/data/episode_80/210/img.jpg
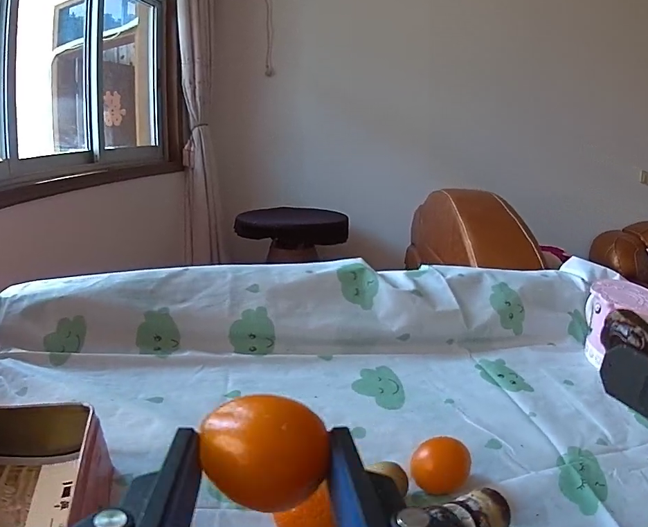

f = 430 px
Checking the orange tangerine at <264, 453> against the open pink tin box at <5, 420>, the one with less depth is the orange tangerine.
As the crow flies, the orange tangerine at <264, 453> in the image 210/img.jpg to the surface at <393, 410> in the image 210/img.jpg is 0.235m.
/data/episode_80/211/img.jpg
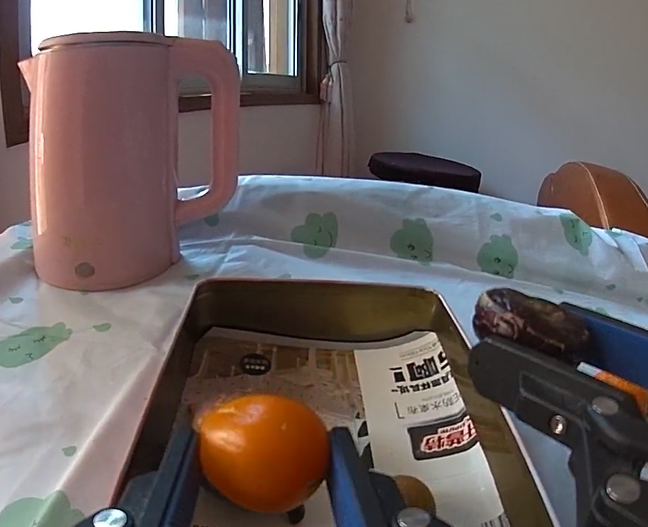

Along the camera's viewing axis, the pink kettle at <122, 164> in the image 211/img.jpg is 0.306m out.
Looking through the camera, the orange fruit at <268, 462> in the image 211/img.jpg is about 0.099m away.
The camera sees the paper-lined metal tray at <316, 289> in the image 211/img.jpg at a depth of 0.261m.
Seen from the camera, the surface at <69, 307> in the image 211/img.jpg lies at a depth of 0.289m.
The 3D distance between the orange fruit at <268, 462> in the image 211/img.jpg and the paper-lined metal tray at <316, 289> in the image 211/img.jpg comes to 0.166m.
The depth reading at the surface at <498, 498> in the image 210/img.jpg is 0.188m.
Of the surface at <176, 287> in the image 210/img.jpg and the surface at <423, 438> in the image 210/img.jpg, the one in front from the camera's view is the surface at <423, 438> in the image 210/img.jpg.
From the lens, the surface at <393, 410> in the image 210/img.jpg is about 0.315m away.
